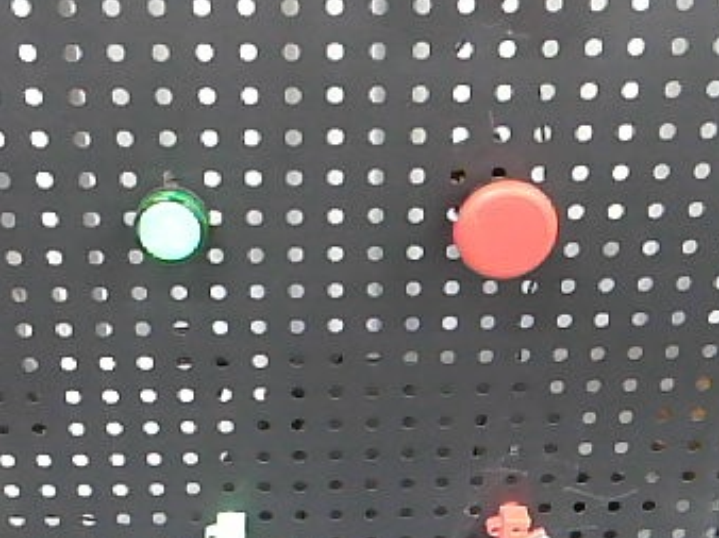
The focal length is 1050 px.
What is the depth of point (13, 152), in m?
0.39
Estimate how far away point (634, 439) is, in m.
0.46
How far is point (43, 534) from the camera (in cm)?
47.3
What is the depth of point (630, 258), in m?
0.42
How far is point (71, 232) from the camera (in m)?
0.41
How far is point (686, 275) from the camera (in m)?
0.43
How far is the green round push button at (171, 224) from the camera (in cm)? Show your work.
Edges: (145, 251), (197, 198)
Physical size ≈ 2.8 cm
Apparent size = sqrt((197 - 145)^2 + (251 - 198)^2) = 74 px
Distance = focal length * physical size / apparent size = 1050 * 2.8 / 74 = 39.7 cm
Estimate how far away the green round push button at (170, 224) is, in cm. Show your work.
Edges: (145, 199), (196, 250)
Physical size ≈ 2.7 cm
Apparent size = sqrt((196 - 145)^2 + (250 - 199)^2) = 72 px
Distance = focal length * physical size / apparent size = 1050 * 2.7 / 72 = 39.4 cm
